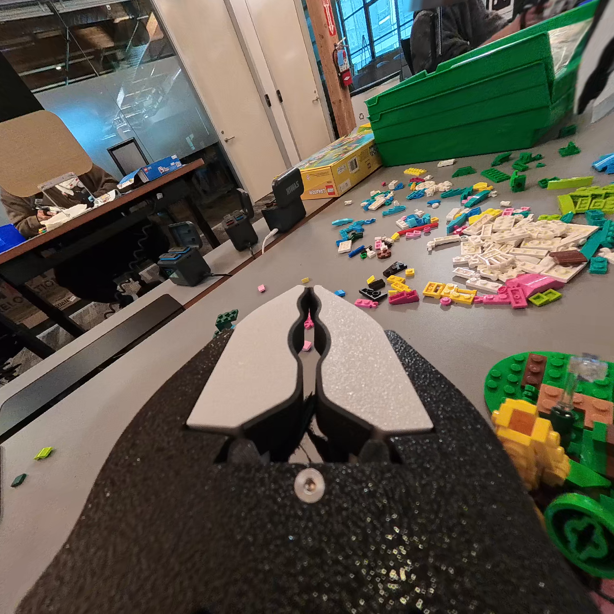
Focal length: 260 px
sensor-to-spot at (130, 50) distance - 110 inches
farther from viewpoint the spot at (286, 51) vs the spot at (390, 158) - the spot at (286, 51)
the spot at (507, 207) or the spot at (129, 49) in front - the spot at (507, 207)
the spot at (138, 362) z distance from camera - 12 inches
Distance (the spot at (366, 334), the spot at (390, 158)) - 23 inches
